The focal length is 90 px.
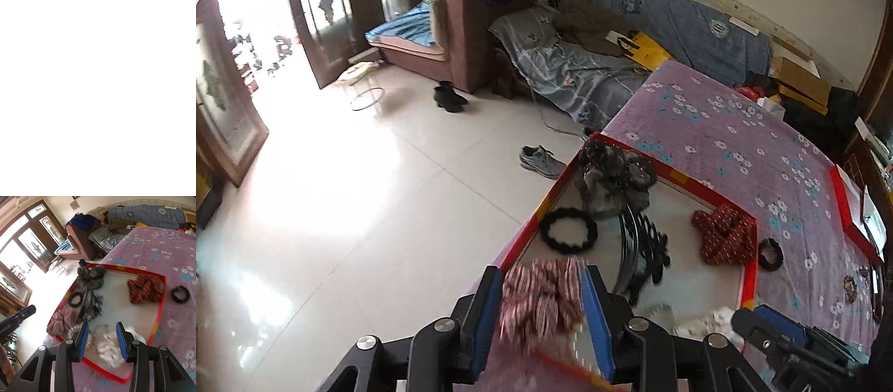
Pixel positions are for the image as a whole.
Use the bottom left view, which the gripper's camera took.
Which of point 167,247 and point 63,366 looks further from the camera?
point 167,247

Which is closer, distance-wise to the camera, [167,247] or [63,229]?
[167,247]

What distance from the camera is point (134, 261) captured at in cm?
30.3

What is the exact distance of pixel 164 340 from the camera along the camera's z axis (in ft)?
0.462

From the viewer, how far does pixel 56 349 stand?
6.7cm

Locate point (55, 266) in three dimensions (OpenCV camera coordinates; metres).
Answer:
(-1.076, -0.701, 2.084)

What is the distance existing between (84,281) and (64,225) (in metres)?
3.628

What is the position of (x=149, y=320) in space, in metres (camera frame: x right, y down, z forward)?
(0.113, 0.057, 0.176)

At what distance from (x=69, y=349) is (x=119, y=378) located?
155 millimetres

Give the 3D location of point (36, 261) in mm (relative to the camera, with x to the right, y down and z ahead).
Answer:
(-2171, -1182, 2581)

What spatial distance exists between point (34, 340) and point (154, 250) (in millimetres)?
2211

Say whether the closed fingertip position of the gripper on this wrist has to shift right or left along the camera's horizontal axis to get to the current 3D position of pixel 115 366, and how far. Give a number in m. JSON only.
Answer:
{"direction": "right", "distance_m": 0.022}

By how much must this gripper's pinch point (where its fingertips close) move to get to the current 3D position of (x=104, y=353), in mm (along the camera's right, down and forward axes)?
(5, 67, 22)

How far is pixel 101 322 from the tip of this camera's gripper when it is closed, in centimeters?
9.5

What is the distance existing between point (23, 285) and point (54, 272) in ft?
4.174

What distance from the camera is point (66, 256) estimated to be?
95.93 inches

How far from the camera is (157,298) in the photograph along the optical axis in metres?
0.177

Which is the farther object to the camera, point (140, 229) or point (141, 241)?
point (140, 229)

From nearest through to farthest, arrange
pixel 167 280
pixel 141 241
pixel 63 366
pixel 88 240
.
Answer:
pixel 63 366, pixel 167 280, pixel 141 241, pixel 88 240

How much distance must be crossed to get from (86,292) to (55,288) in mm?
1999

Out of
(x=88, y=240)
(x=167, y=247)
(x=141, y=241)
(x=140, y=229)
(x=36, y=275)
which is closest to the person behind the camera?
(x=167, y=247)

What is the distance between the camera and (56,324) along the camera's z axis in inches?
8.67

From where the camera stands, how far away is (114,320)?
0.209m

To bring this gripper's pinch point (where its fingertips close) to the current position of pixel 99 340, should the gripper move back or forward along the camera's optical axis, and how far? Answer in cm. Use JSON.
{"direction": "forward", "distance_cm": 6.9}

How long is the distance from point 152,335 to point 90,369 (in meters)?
0.157

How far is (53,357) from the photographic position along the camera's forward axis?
6.0cm

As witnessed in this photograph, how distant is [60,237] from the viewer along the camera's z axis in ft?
9.385
